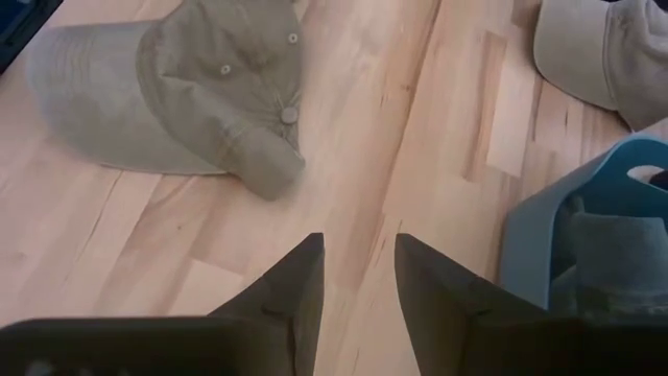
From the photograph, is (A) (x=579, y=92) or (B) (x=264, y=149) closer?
(B) (x=264, y=149)

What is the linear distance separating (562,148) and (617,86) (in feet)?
0.33

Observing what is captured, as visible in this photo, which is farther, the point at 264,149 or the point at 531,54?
the point at 531,54

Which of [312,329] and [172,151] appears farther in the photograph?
[172,151]

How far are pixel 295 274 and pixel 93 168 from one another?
0.26m

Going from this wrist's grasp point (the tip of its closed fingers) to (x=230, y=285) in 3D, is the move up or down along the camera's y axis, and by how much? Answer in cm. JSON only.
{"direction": "down", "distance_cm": 5.5}

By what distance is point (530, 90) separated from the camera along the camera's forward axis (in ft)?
1.27

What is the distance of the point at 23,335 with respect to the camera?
0.03m

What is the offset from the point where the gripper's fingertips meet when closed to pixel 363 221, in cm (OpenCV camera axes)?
(1.7, 1.0, 18.9)

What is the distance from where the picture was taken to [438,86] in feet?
1.18

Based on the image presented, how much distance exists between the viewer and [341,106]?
32.6 centimetres

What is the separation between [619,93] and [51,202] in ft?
1.86

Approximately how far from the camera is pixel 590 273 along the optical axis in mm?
220

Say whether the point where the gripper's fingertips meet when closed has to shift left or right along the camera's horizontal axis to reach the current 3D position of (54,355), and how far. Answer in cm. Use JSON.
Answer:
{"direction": "left", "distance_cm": 4.0}

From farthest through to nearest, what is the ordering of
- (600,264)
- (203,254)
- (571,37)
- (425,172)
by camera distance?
(571,37) → (425,172) → (203,254) → (600,264)

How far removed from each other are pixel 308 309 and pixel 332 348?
0.710 ft

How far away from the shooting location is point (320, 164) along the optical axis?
304mm

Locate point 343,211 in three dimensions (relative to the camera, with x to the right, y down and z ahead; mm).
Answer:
(10, 19, 296)

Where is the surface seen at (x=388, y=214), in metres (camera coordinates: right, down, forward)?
(0.050, 0.022, 0.305)

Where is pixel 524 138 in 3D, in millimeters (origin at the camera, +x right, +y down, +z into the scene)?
(208, -56, 366)

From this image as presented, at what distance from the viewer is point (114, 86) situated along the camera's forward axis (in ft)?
0.78

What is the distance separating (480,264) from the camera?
1.022 ft

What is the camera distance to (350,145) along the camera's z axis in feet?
1.04

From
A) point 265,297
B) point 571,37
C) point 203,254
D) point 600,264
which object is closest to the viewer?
point 265,297

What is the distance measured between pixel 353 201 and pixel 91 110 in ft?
0.69

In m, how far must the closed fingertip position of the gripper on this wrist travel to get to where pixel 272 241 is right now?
0.18

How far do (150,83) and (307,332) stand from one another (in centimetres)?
24.9
